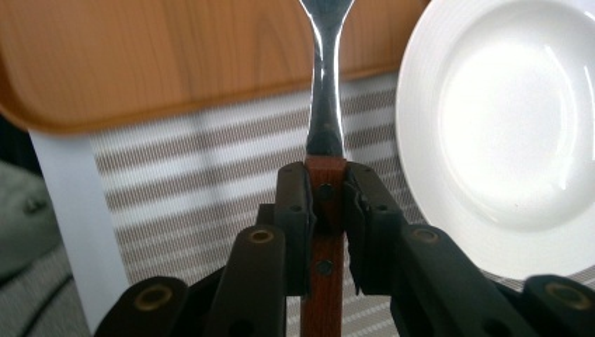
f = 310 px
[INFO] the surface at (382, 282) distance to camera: 3 inches
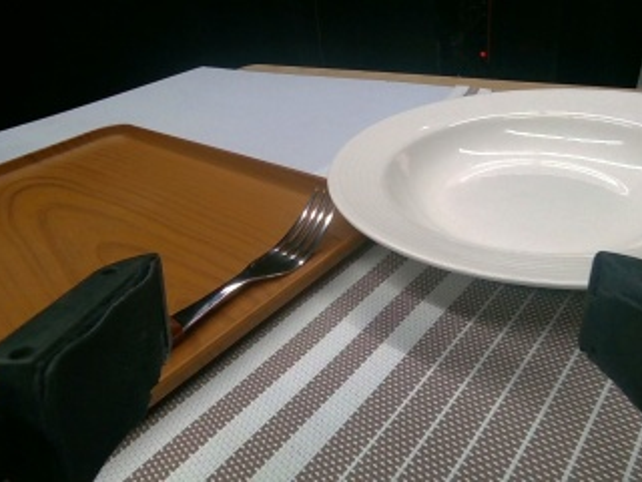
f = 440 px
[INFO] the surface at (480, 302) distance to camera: 7 inches
